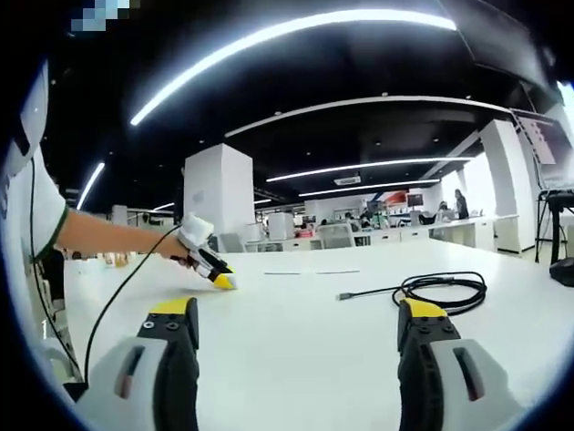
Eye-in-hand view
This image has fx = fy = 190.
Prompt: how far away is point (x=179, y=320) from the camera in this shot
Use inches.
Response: 3.1 in

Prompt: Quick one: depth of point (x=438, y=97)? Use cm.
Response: 187.1 cm

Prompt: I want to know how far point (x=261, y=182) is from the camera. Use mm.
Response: 5749 mm

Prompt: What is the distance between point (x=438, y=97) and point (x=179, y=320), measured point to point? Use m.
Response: 3.586 m

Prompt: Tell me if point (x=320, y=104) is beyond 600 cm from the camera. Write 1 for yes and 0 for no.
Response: 0

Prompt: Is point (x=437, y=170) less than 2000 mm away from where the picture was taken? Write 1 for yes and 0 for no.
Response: 0

